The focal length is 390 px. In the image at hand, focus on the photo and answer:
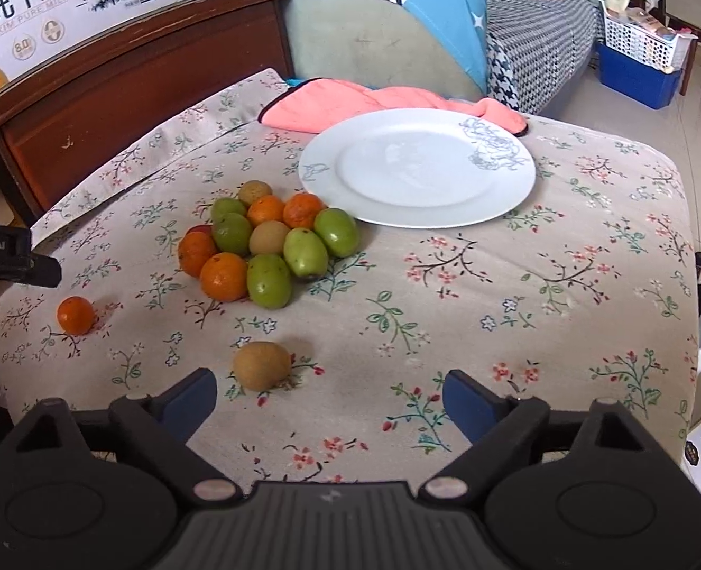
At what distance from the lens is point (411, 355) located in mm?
211

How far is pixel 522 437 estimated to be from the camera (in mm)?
71

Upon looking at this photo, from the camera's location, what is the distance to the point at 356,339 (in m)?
0.22

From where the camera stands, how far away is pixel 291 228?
0.892 feet

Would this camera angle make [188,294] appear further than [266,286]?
Yes

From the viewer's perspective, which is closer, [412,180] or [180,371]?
[180,371]

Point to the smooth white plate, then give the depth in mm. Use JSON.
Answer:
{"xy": [420, 167], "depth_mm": 329}

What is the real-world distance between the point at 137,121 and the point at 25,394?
13.74 inches

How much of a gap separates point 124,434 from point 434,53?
527 millimetres

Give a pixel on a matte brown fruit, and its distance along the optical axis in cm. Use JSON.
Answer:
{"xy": [261, 365], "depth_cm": 19.3}

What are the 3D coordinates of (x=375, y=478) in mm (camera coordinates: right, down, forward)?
(12, 90, 169)

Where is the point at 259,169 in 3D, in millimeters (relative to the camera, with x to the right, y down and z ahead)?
(-88, -113, 367)

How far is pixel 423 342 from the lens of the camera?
0.21 metres

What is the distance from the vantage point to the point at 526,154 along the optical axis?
31.3 centimetres

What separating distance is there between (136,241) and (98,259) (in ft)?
0.14

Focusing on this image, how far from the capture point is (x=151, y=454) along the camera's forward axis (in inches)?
2.42

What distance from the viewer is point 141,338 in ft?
0.78

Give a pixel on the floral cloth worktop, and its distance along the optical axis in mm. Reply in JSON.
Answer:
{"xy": [520, 307], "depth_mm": 223}

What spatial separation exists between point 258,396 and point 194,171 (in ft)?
0.94
